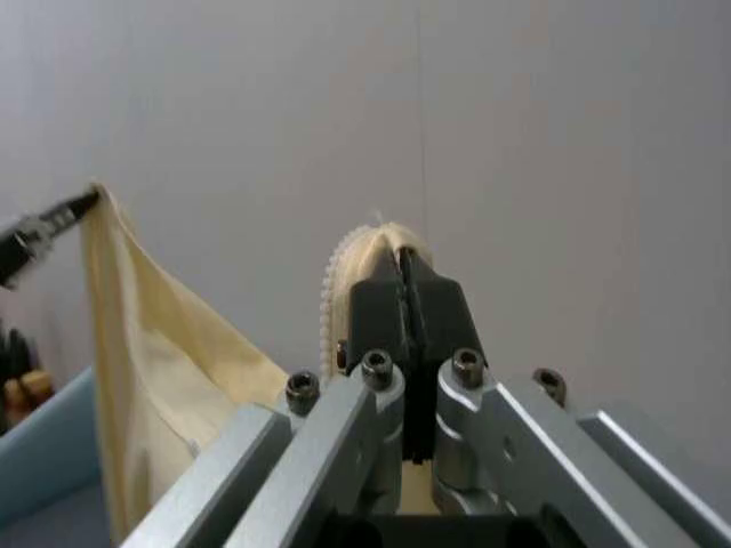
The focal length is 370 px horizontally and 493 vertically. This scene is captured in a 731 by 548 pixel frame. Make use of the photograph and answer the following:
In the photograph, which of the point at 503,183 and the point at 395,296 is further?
the point at 503,183

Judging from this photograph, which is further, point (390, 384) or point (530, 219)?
point (530, 219)

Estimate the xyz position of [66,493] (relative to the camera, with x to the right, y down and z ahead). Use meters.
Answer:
(-0.980, 0.553, 1.227)

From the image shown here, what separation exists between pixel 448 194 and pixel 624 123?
26.4 cm

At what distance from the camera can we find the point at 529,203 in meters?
0.582

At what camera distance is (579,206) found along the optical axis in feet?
1.769

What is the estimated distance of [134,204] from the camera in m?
1.447

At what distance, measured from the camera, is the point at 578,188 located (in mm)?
537

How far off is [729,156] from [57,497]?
175.8cm

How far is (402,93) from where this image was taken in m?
0.686

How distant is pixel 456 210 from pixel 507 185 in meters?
0.094

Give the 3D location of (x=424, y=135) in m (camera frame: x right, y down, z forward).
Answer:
(0.115, -0.187, 0.672)

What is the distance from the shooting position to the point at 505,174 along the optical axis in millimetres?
598

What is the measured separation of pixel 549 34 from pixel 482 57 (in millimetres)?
99

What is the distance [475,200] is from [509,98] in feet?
0.424

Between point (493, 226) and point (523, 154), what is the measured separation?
0.315ft

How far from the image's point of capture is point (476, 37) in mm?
592

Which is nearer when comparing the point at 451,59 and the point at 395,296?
the point at 395,296

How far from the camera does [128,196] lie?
4.829ft

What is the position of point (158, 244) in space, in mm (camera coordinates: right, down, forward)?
(-751, -78, 1371)

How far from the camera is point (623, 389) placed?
53.8 cm
